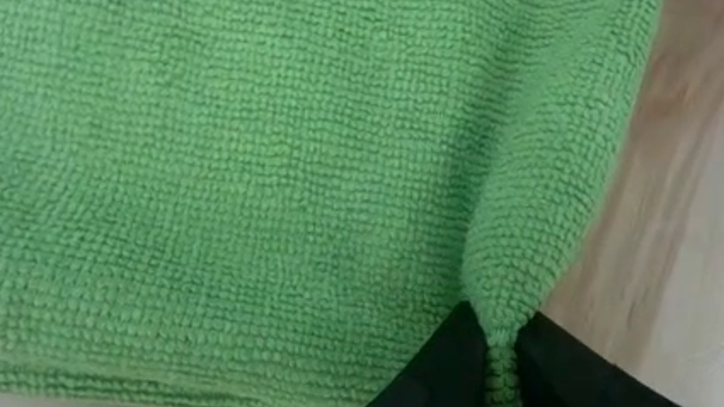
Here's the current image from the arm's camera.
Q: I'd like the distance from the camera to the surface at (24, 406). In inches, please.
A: Around 4.5 in.
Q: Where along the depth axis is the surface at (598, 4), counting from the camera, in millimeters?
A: Maybe 110 mm.
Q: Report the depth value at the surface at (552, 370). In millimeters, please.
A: Around 70 mm.
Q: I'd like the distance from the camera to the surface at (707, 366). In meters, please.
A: Around 0.119 m.
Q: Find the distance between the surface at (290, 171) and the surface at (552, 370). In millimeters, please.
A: My estimate is 68 mm.
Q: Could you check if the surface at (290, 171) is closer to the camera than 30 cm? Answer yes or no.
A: yes
